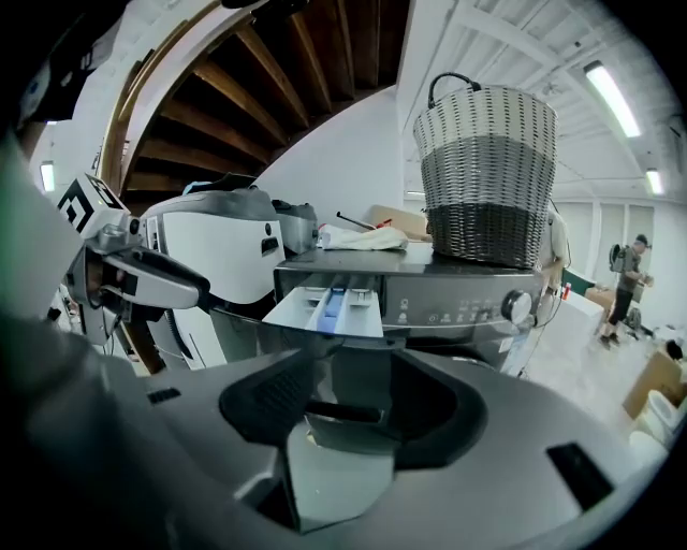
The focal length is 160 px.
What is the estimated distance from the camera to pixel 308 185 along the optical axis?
5.073 feet

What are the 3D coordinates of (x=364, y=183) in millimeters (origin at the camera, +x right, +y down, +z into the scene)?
(171, -907, 1532)

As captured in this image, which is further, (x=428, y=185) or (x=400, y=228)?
(x=400, y=228)

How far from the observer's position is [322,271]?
0.282 meters

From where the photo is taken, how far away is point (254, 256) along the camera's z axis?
1.766 ft

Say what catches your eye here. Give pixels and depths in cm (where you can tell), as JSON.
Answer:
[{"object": "wicker basket", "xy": [487, 177]}, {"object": "drawer", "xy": [321, 307], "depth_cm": 24.8}]

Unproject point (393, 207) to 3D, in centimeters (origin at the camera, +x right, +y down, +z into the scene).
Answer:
(48.8, -68.1, 162.7)

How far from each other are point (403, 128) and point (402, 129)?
0.027 meters

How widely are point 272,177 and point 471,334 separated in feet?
6.588

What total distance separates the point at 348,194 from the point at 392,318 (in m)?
1.581

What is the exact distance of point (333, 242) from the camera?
50.5cm

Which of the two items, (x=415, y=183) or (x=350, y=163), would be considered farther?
(x=415, y=183)

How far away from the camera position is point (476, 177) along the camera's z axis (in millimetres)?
271

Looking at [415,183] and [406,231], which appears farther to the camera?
[415,183]

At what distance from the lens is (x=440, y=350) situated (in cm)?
26.4

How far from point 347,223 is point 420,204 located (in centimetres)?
407.9

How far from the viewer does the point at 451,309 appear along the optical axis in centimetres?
24.7

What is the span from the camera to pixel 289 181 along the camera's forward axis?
60.28 inches
